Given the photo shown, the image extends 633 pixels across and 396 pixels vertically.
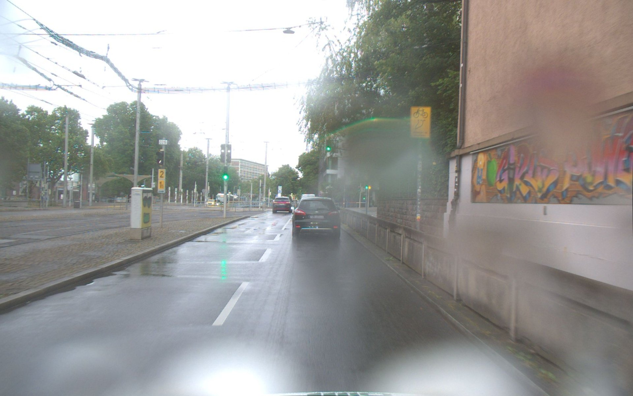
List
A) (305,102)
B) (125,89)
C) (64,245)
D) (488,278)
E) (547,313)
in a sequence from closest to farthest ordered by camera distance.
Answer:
(547,313) < (488,278) < (64,245) < (125,89) < (305,102)

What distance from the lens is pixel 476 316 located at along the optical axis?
6.63 meters

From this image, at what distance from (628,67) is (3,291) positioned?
937cm

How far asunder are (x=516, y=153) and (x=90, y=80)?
50.4ft

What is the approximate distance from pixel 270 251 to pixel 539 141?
8099 mm

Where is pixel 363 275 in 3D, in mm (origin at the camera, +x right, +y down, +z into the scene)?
(841, 1528, 10608)

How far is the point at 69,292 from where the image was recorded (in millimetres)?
8541

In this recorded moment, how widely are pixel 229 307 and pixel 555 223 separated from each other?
5.53 metres

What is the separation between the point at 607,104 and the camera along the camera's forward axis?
749cm

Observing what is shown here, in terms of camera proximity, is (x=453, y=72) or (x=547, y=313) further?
(x=453, y=72)

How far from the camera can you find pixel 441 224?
16893 millimetres

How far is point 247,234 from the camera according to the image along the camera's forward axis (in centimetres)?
2215

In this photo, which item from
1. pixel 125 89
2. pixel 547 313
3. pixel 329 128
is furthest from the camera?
pixel 329 128

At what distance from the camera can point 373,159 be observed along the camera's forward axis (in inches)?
1242

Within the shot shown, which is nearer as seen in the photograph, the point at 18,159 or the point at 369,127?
the point at 369,127

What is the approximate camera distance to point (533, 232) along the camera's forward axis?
32.1 feet

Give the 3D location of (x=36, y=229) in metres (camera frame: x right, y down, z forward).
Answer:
(-11.33, 1.31, 21.12)

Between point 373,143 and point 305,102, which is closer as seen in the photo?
point 373,143

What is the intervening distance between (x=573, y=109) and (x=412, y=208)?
44.6ft

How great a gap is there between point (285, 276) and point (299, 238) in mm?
8447

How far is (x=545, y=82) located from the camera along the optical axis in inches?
387

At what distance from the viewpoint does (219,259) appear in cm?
1328

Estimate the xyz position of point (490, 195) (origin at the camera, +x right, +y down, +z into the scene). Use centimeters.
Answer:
(389, 1, 1225)
